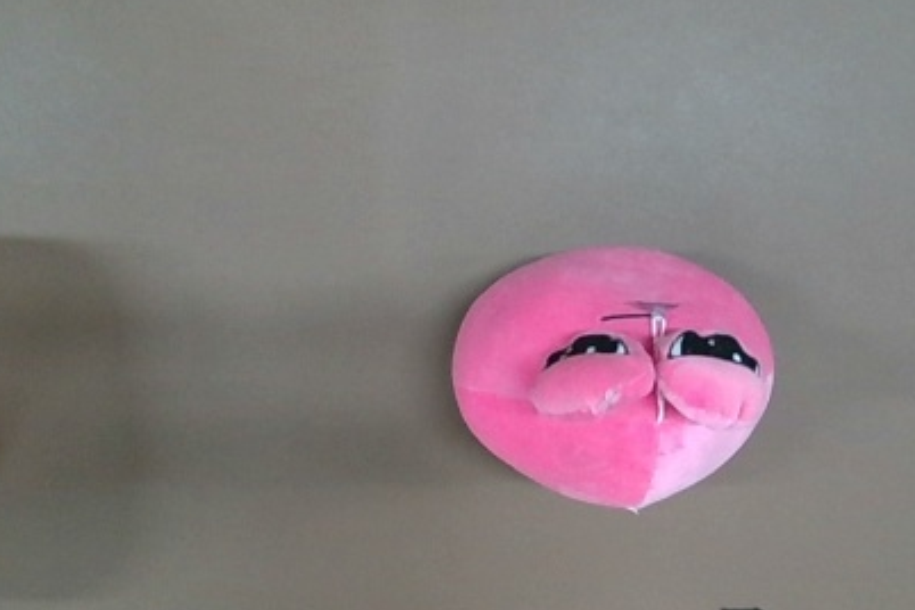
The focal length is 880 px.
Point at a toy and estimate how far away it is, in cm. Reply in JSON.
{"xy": [613, 367], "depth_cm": 40.9}
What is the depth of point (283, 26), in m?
0.575
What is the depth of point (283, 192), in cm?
59.0
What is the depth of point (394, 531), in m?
0.621
